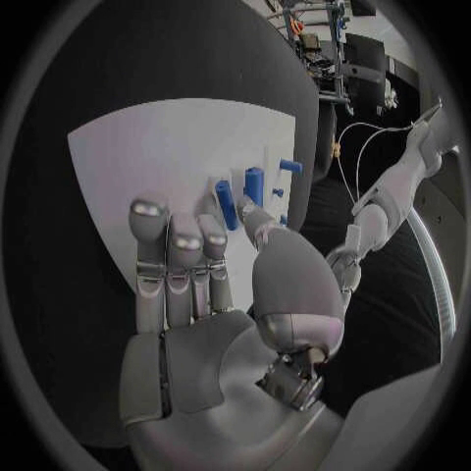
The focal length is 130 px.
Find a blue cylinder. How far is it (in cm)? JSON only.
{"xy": [254, 177], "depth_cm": 14.2}
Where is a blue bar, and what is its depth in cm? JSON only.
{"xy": [296, 167], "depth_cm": 20.4}
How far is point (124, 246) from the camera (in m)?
0.085
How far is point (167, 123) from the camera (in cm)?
8.3
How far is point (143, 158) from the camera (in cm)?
7.9
